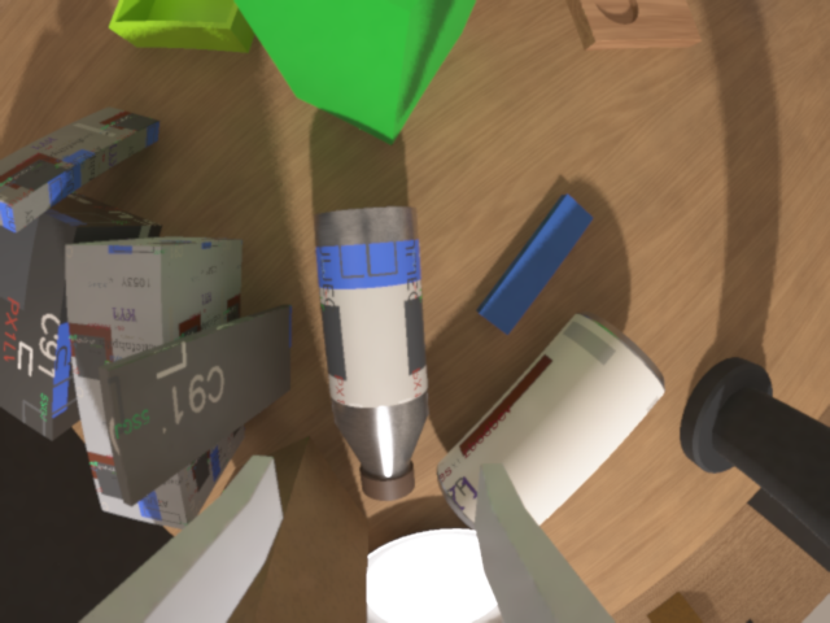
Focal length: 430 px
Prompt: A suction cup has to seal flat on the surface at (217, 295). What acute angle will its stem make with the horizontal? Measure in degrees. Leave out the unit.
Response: 0

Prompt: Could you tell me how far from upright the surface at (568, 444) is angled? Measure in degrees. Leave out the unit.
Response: 75

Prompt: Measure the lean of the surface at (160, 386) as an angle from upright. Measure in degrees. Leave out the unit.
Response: 15

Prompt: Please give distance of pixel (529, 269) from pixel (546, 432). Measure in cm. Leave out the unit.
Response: 8.8

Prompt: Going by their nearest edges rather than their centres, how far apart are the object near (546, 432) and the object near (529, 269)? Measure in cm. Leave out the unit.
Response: 2.1

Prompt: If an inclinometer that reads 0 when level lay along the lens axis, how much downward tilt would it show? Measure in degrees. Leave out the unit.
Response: 78

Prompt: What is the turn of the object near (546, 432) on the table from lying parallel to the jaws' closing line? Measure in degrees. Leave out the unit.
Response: 50

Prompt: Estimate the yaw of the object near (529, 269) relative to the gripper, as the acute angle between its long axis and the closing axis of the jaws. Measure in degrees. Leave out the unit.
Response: 54

